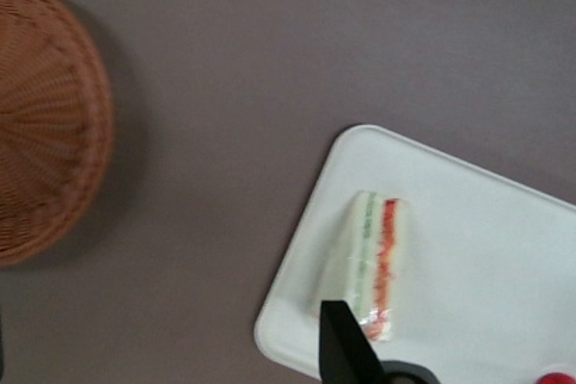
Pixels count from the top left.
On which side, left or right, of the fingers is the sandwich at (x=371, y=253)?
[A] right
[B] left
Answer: A
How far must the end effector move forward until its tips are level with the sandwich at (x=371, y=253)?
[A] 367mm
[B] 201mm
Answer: A
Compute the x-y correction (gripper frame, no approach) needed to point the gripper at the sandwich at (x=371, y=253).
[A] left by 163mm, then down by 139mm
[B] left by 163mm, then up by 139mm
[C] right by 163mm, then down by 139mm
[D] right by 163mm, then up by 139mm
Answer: C
